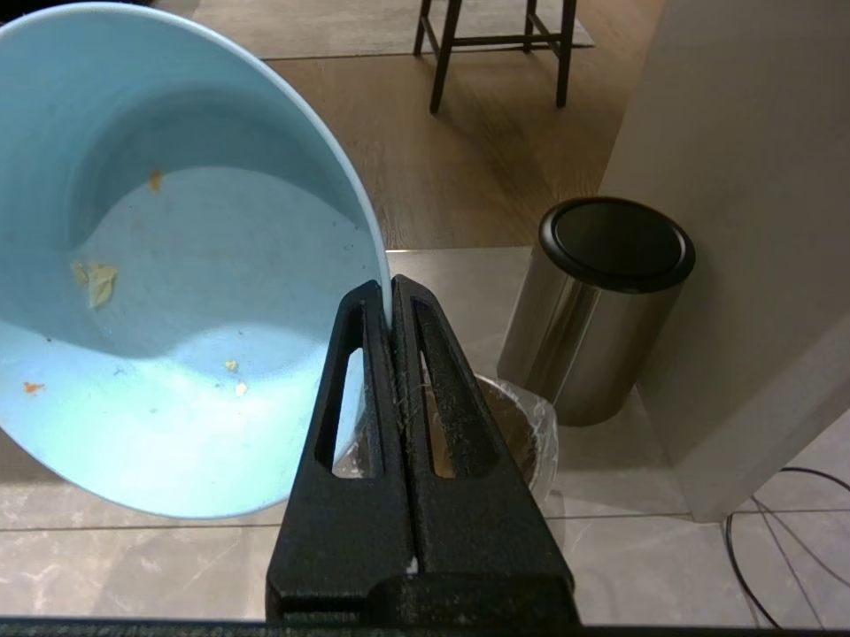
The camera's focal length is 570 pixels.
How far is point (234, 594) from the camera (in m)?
0.782
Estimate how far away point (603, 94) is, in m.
1.842
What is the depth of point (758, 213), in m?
0.684
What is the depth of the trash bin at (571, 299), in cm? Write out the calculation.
Physical size: about 19.9 cm
Endpoints: (526, 277), (654, 340)
Size in the image = sqrt((654 - 526)^2 + (340 - 277)^2) = 143 px
Depth = focal length * physical size / size in the image = 570 * 19.9 / 143 = 79.3 cm
